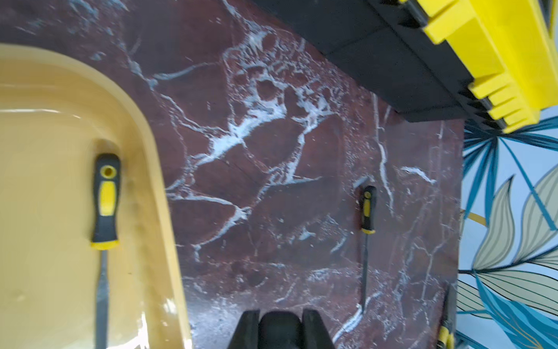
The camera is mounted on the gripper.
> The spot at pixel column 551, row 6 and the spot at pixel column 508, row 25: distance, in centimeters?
8.3
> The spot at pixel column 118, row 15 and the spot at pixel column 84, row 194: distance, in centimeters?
12.4
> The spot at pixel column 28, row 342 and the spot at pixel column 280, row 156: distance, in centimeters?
23.0
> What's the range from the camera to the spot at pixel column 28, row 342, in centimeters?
16.7
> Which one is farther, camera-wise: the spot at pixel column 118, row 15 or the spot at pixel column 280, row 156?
spot at pixel column 280, row 156
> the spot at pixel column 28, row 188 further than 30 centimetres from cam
no
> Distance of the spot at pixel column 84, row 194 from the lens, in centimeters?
18.0
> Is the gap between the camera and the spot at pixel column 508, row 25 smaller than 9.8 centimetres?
no
